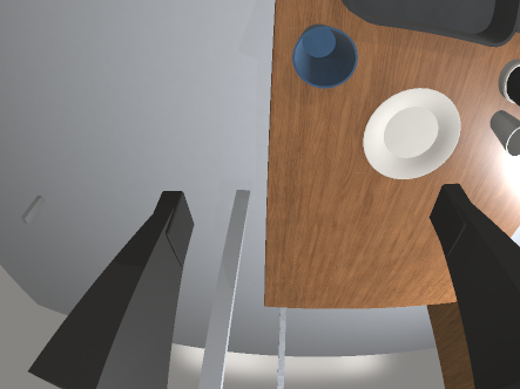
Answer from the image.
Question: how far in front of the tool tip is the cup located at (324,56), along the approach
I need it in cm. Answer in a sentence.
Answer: I'd say 39.2 cm.

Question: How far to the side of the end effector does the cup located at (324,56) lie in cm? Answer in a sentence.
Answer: It's 5.6 cm right.

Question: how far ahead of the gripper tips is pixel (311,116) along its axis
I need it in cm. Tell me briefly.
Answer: About 39.7 cm along the axis.

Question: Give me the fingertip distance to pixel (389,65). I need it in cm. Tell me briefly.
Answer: About 43.1 cm straight-line.

